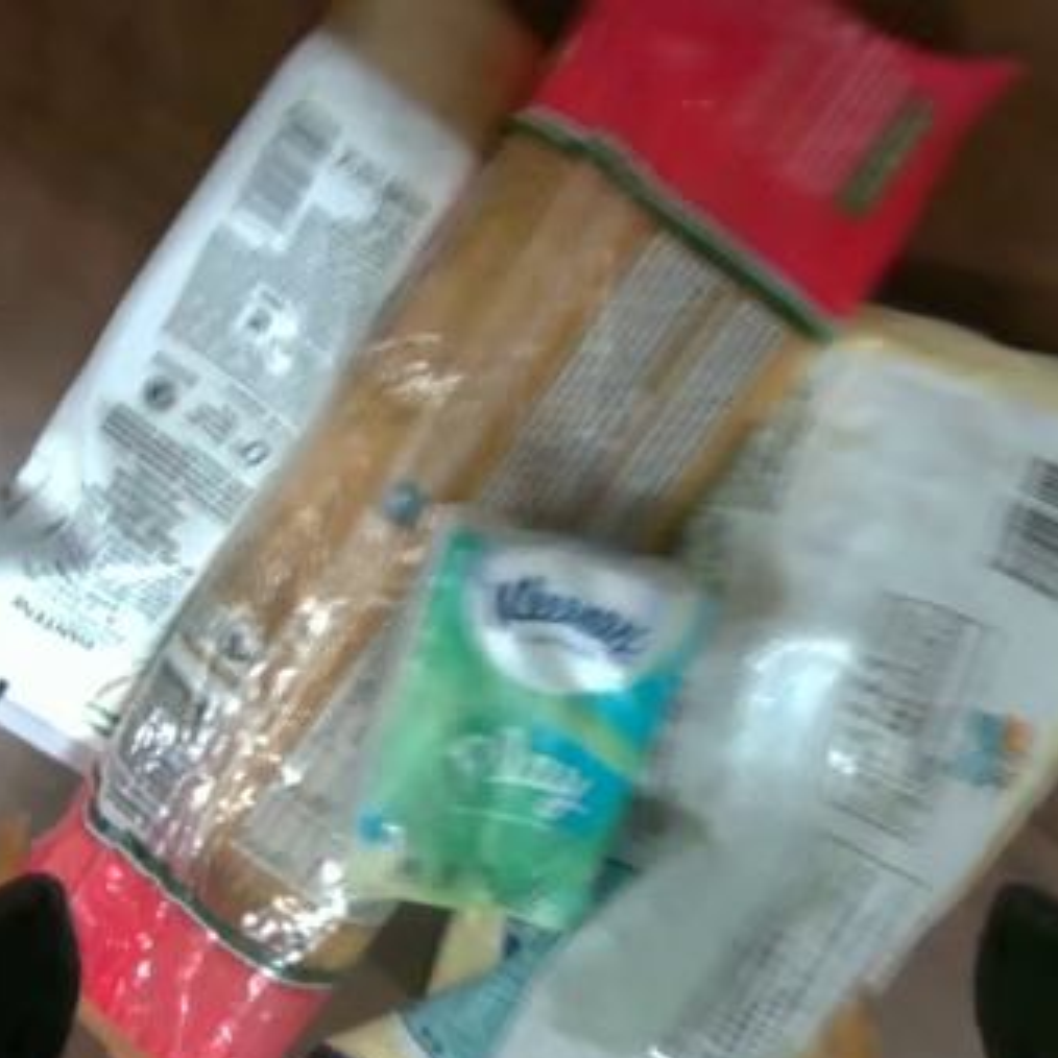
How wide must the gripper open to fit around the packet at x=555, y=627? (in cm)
5.0
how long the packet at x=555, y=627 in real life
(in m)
0.072
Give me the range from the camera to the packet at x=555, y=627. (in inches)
7.3
